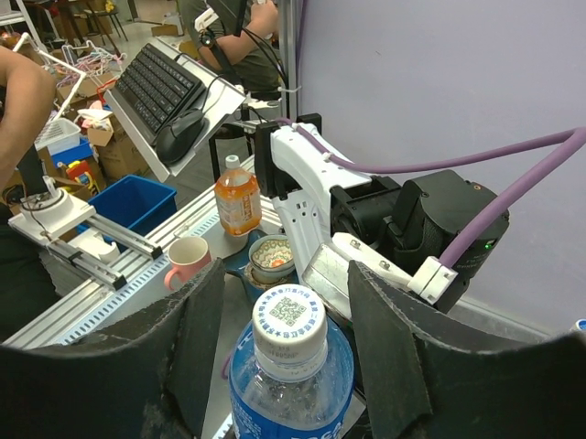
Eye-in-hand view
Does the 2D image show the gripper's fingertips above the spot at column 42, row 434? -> Yes.
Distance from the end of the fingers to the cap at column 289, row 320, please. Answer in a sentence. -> The cap at column 289, row 320 is 21 mm away.
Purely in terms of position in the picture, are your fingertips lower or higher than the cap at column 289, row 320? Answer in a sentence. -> The fingertips are higher in the picture.
